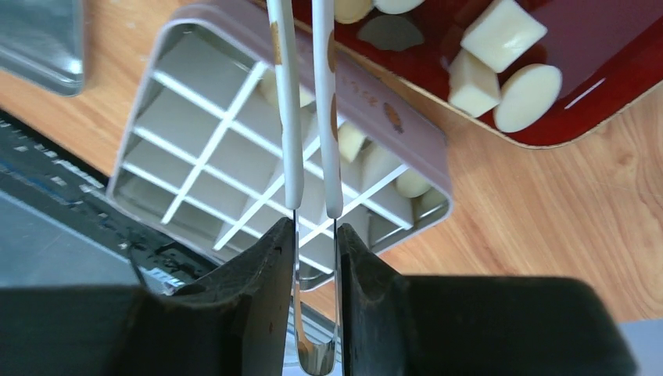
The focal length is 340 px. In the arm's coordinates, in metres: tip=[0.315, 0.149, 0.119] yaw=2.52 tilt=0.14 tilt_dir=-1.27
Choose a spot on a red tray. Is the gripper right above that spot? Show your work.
Red tray: pixel (601, 42)
Spot straight below the gripper: (333, 126)
Gap right in the picture ≈ 0.137 m
Gap up in the picture ≈ 0.046 m
Picture right, in the arm's axes = (cos(yaw), sin(yaw)) = (cos(2.52), sin(2.52)) = (-0.813, 0.582)
Picture up, in the arm's axes = (-sin(yaw), cos(yaw)) = (-0.582, -0.813)
Move = gap right · picture right + gap up · picture up = 0.137 · (-0.813, 0.582) + 0.046 · (-0.582, -0.813) = (-0.138, 0.042) m
Target = tip + move = (0.315, 0.149) + (-0.138, 0.042) = (0.177, 0.191) m
Distance to move = √((-0.138)² + 0.042²) = 0.144 m
Lined up (within 0.02 m)? 0.144 ≥ 0.02, so no
